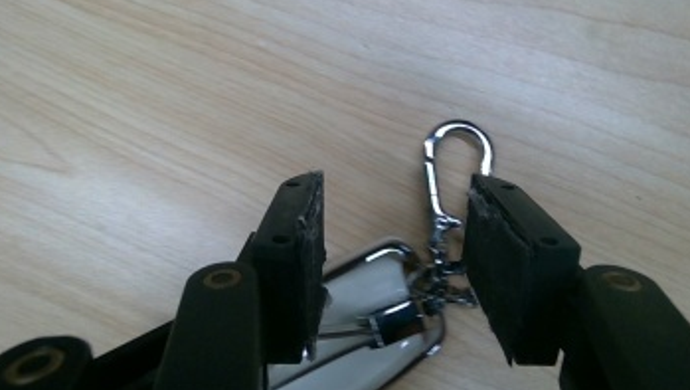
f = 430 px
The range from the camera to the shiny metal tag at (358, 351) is 5.1 in.
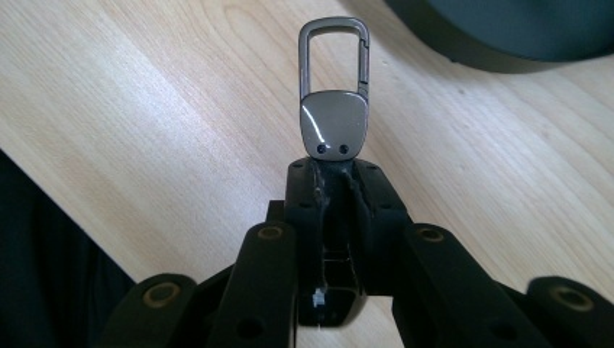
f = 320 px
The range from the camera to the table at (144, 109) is 6.3 in.
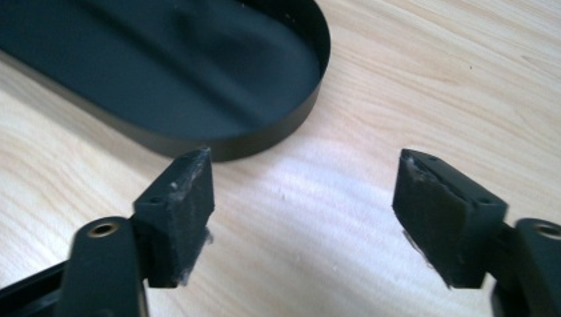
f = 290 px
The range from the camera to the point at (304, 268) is 6.0 in.
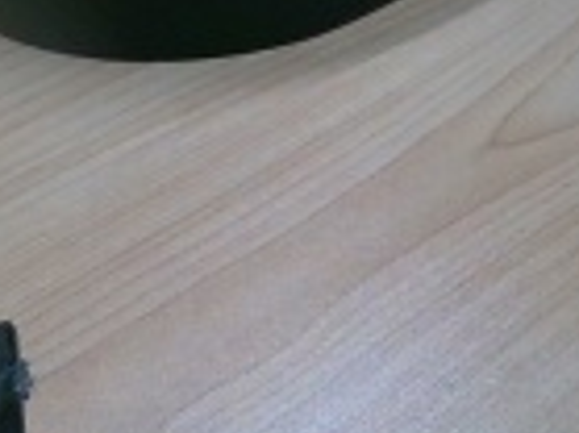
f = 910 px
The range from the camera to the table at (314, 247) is 6.9 in.
